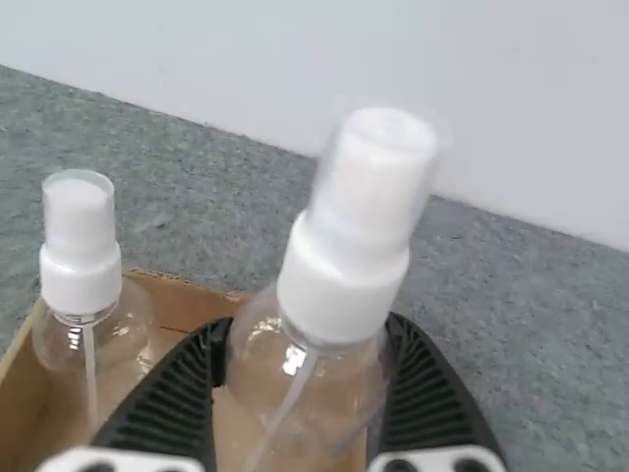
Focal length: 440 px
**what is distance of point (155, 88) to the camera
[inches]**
In this image, the depth of point (155, 88) is roughly 19.3 in.

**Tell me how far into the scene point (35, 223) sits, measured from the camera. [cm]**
The distance from the camera to point (35, 223) is 37.9 cm.

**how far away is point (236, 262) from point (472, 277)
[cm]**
A straight line from point (472, 277) to point (236, 262) would be 22.9 cm long.

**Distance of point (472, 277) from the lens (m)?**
Seen from the camera, point (472, 277) lies at a depth of 0.437 m.

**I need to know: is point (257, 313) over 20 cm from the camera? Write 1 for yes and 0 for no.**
0

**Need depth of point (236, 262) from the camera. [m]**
The range from the camera to point (236, 262) is 0.397 m.

